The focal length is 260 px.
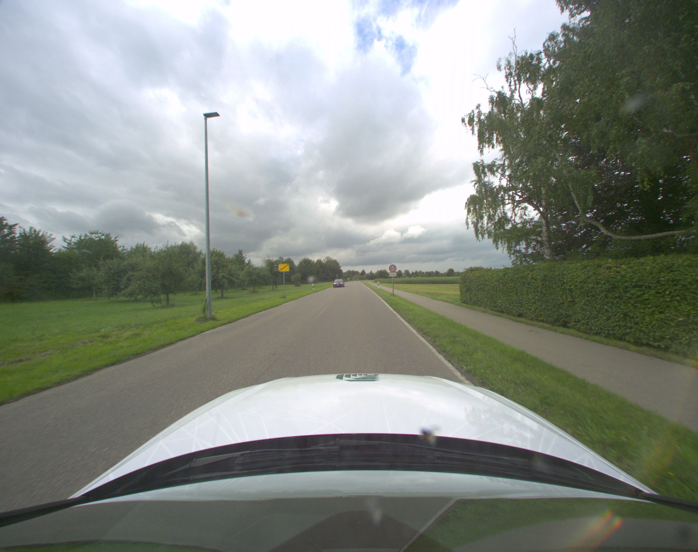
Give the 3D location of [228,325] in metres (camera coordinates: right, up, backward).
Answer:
(-4.33, -1.72, -8.99)

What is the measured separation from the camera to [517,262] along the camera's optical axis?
16.0 meters

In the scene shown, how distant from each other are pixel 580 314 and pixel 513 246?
7.61 metres

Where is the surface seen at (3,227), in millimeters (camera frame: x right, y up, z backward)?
(-46673, 6156, -34761)

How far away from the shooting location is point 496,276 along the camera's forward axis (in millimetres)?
13883

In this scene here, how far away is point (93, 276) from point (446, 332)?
162 feet

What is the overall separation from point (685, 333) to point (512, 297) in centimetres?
649

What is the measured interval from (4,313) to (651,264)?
37.7 metres

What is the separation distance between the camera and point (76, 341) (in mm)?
7601

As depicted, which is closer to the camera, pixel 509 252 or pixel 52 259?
pixel 509 252

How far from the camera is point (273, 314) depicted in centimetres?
1111

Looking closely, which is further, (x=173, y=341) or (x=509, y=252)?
(x=509, y=252)

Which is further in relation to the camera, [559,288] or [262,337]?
[559,288]

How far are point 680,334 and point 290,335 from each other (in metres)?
9.08

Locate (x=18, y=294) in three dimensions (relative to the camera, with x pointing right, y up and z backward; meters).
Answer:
(-42.57, -2.45, -33.16)

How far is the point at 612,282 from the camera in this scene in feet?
24.4

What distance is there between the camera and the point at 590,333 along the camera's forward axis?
324 inches

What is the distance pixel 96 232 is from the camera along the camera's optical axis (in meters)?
43.6

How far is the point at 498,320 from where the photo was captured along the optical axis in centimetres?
1177

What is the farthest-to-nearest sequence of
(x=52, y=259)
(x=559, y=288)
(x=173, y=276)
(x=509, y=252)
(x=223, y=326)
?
(x=52, y=259) → (x=173, y=276) → (x=509, y=252) → (x=559, y=288) → (x=223, y=326)

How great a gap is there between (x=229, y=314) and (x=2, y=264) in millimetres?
45741

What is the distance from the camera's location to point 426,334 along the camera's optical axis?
6.89 m

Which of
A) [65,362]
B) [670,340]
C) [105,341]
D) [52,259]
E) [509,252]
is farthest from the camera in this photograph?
[52,259]
